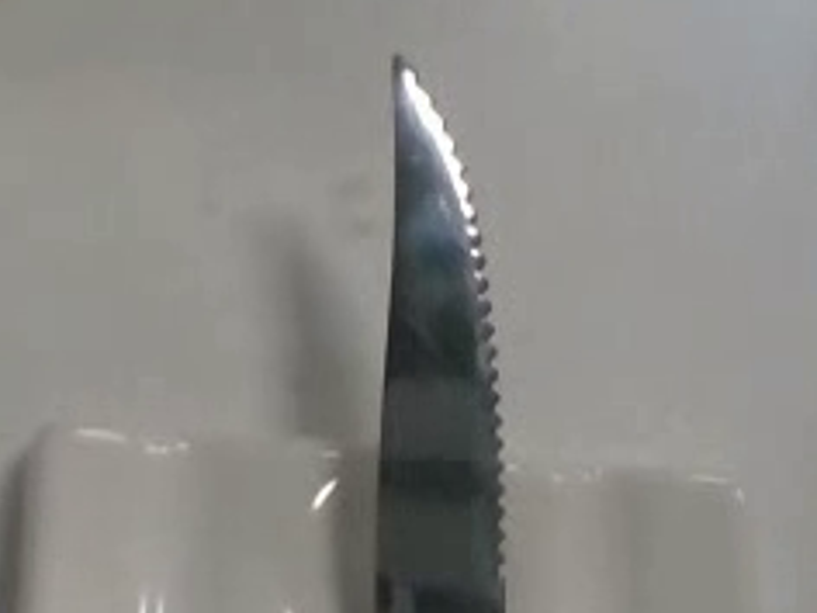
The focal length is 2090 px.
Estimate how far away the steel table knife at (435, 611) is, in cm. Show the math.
Real size ≈ 1.7 cm
Edges: (375, 611), (503, 611)
Size in the image = 503 - 375 = 128 px
Distance = focal length · real size / size in the image = 2090 · 1.7 / 128 = 27.8 cm
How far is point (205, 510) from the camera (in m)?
0.282
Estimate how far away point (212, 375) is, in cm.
30.5
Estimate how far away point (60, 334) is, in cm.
30.3
